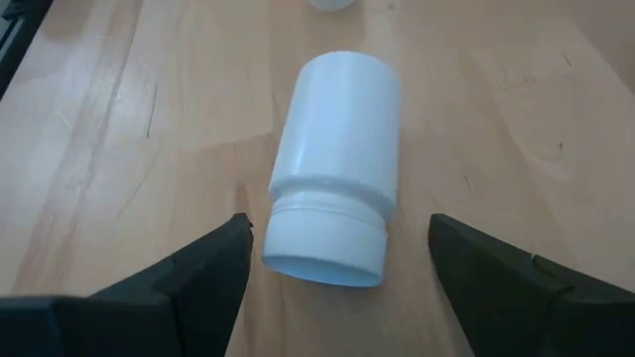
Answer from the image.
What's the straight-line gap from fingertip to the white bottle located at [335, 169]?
Approximately 3.2 centimetres.
